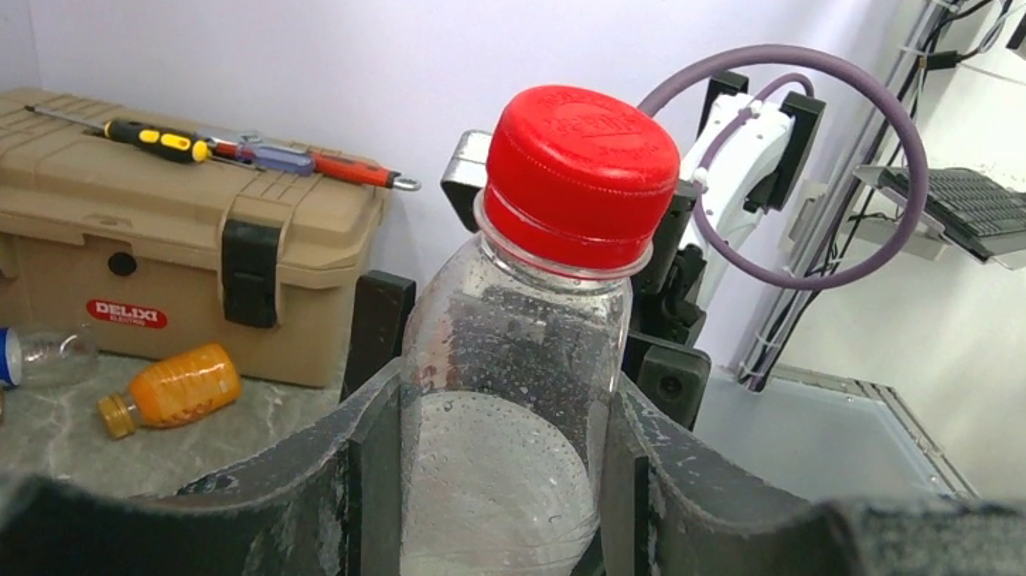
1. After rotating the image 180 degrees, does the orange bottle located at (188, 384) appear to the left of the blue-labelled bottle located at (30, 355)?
yes
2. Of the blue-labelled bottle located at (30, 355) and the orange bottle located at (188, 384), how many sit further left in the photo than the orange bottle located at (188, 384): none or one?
one
